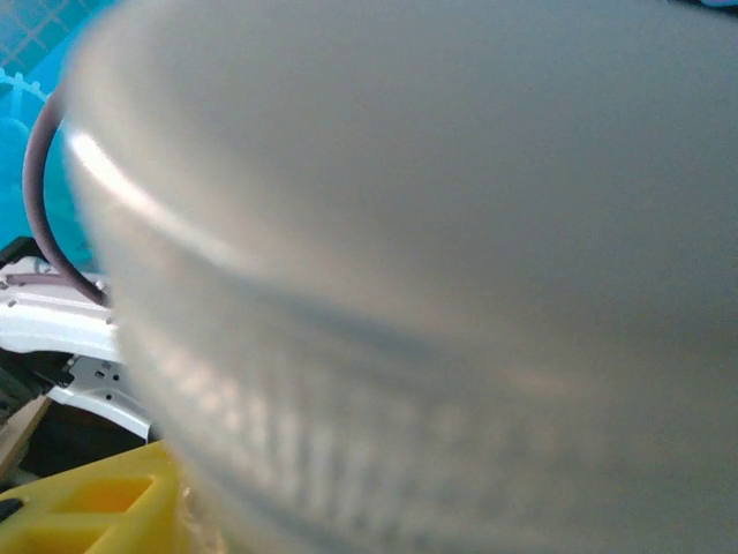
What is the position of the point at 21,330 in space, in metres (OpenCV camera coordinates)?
(-0.263, 0.037, 0.337)

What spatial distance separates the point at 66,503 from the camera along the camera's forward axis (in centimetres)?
6.3

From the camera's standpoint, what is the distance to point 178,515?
0.066 meters

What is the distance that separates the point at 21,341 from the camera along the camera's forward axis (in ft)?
1.145

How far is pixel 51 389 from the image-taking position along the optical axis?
408 mm

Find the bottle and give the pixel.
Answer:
(438, 289)

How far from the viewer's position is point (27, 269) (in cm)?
35.0

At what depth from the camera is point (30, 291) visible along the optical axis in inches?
12.95

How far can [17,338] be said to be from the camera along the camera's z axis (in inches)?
13.72

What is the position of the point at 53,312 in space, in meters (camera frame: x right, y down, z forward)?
(-0.225, 0.022, 0.317)

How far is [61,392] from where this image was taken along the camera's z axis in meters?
0.409
